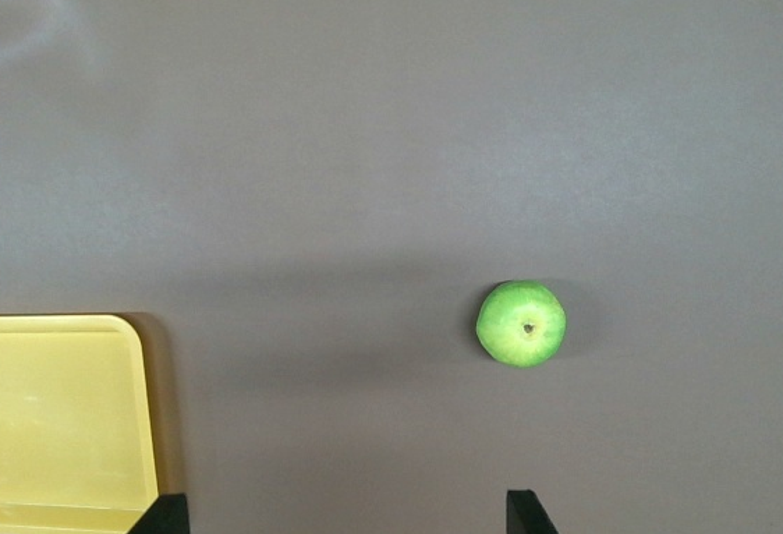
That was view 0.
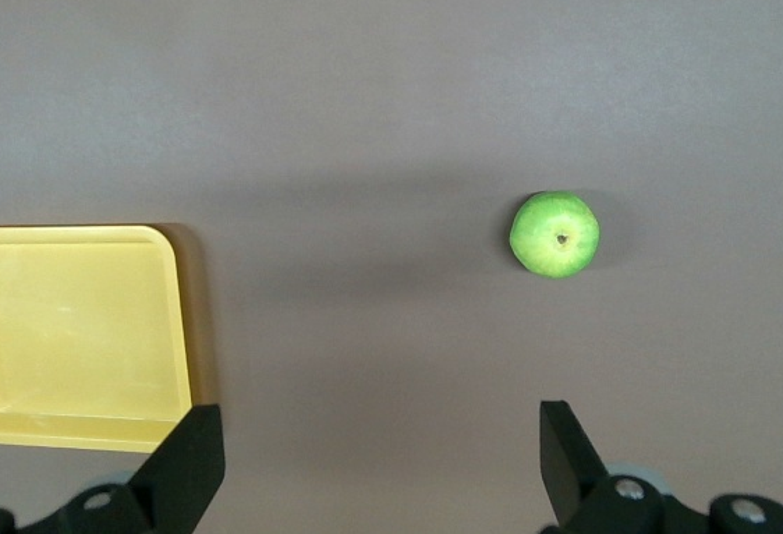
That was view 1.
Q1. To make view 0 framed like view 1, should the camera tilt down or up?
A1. Down

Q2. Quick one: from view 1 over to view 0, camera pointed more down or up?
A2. Up

